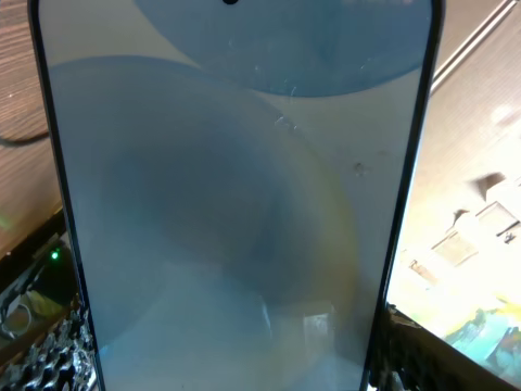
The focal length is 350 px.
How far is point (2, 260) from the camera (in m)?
0.382
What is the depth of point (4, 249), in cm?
37.5
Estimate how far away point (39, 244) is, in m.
0.418
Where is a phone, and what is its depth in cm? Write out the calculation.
Position in the image: (237, 106)
Endpoints: (63, 195), (406, 195)
Size in pixels = 406 - 63 = 343 px
Actual size: about 7.5 cm
Distance from the camera = focal length * actual size / size in pixels = 350 * 7.5 / 343 = 7.7 cm
